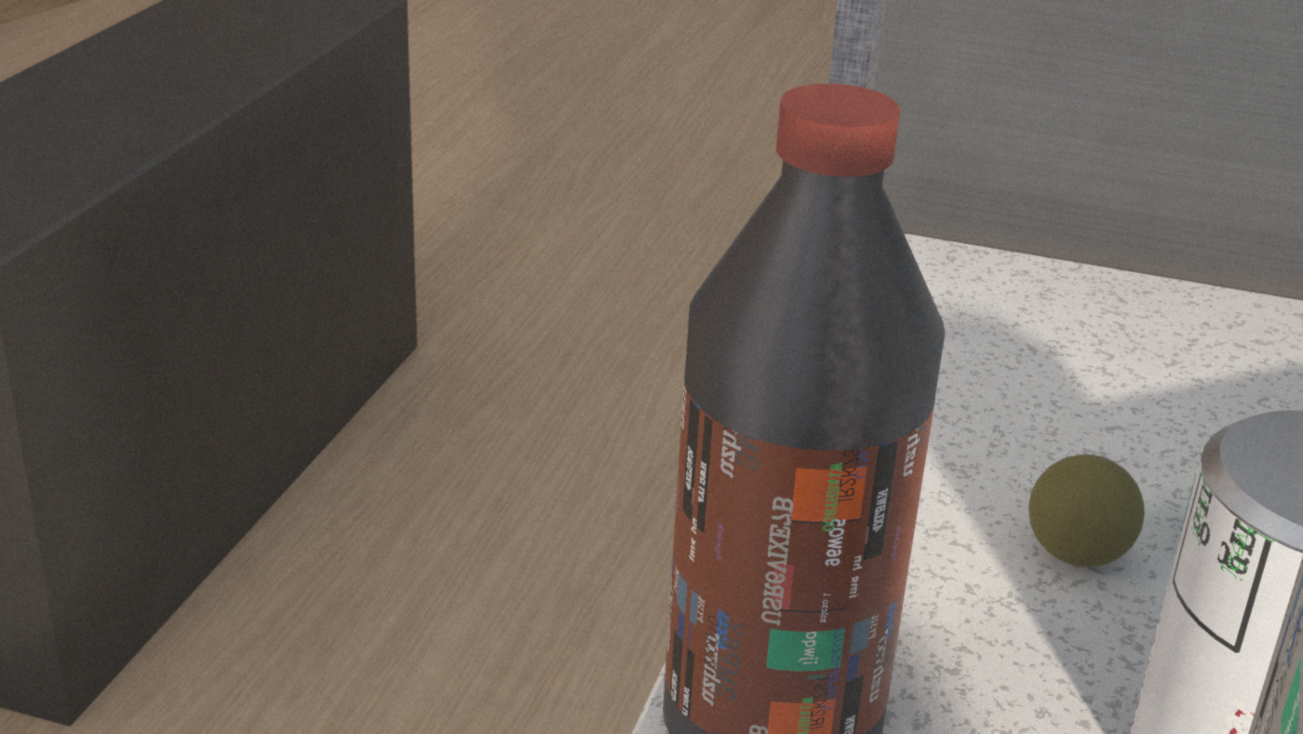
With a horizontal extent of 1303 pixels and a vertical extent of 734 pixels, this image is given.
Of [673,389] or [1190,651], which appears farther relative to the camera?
[673,389]

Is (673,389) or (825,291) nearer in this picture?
(825,291)

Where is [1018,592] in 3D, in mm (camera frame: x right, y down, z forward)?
(128, 79, 564)

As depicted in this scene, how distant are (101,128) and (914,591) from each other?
1.19m

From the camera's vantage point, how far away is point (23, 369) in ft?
4.42

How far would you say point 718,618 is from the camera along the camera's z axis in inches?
17.83

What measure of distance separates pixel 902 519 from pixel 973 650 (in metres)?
0.12

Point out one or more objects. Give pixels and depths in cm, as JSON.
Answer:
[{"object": "bottle", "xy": [802, 441], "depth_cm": 41.5}]

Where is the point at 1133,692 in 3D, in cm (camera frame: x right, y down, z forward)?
(15.5, 10.5, 52.1)

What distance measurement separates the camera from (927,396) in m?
0.43

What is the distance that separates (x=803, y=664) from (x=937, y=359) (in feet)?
0.31

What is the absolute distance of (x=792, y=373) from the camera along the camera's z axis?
0.41 m

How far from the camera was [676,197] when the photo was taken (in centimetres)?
264.9

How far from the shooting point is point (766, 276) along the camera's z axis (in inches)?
16.16

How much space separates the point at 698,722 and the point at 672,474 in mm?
1467

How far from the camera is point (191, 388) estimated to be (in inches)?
63.68

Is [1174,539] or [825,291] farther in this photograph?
[1174,539]

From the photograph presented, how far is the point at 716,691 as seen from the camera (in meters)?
0.47
